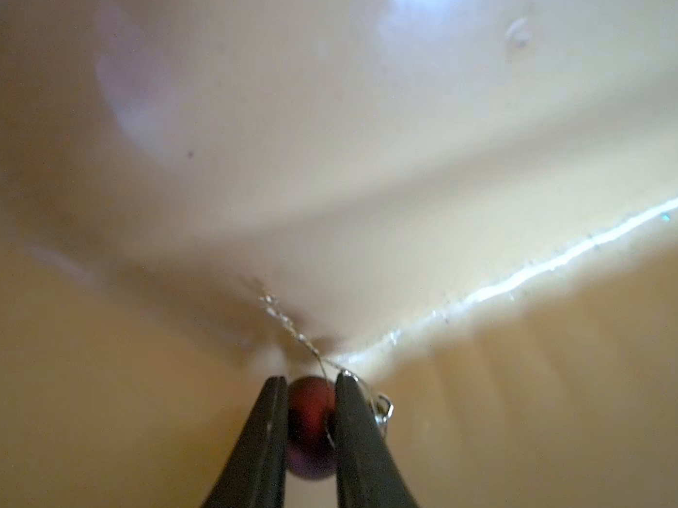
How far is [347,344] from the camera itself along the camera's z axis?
0.394 feet

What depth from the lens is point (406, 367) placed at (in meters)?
0.126

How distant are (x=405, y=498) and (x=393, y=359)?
63mm

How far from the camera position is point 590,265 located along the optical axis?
5.01 inches

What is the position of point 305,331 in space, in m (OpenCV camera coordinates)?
(-0.013, 0.026, 0.116)

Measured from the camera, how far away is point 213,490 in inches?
2.33

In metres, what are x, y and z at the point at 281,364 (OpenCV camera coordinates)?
(-0.021, 0.037, 0.117)

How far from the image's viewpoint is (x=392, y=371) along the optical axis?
0.409ft

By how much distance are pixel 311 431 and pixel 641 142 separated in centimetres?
13.0

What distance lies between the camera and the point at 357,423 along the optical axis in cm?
7.8

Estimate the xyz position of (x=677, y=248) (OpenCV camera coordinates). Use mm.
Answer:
(119, -2, 129)

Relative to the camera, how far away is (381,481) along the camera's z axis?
0.211ft

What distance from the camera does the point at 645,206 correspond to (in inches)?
4.79

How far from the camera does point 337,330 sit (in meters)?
0.118
